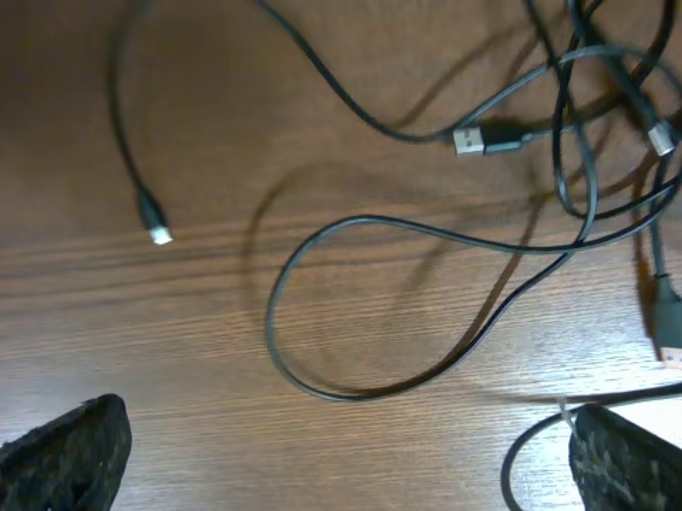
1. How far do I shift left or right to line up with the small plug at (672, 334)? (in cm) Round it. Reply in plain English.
Lining my fingers up with the small plug at (672, 334) takes a sideways move of 15cm right.
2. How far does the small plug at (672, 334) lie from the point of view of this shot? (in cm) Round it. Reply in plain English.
Measured from the camera, the small plug at (672, 334) is 22cm away.
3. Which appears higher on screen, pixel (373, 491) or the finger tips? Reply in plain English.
The finger tips are higher in the photo.
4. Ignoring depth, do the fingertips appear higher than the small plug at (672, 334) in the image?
No.
